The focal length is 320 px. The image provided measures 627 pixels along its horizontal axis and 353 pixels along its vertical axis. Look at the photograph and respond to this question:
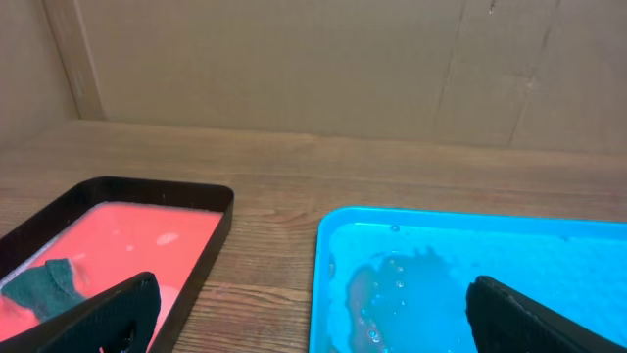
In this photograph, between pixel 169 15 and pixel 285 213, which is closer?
pixel 285 213

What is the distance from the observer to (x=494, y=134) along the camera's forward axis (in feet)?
1.947

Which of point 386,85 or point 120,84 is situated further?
point 120,84

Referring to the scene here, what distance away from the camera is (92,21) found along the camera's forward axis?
564mm

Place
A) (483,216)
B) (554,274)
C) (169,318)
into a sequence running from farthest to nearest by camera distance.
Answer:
(483,216), (554,274), (169,318)

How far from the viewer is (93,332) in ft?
0.223

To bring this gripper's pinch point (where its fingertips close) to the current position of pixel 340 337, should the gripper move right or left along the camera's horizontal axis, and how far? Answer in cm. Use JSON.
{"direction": "right", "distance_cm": 2.2}

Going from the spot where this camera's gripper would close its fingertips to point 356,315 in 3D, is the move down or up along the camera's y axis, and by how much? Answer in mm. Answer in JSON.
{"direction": "down", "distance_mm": 85}

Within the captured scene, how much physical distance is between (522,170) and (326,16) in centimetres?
41.2

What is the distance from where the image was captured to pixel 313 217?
0.397 meters

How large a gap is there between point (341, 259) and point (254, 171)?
0.219 meters

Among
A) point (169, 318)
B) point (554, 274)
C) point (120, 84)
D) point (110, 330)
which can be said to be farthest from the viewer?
point (120, 84)

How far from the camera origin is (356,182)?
18.50 inches

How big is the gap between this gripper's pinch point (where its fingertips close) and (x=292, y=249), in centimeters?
25.6

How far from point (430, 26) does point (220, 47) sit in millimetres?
360

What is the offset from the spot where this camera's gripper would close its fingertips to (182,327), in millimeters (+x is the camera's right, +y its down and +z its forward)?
(-106, 88, 162)

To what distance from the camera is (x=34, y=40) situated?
56.1 cm

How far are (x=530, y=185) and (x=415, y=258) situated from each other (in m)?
0.273

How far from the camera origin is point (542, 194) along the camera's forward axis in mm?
458

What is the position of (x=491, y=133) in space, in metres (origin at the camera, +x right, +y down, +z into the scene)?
(0.331, -0.082, 0.593)

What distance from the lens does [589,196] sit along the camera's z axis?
460 mm

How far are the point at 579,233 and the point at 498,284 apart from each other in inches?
15.62

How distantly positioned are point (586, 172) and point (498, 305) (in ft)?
1.965

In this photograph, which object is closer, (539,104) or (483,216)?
(483,216)

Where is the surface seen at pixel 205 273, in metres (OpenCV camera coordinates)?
(-0.103, 0.090, 0.299)

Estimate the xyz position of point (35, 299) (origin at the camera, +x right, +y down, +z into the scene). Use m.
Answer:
(-0.218, 0.095, 0.247)

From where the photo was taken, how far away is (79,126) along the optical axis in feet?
1.989
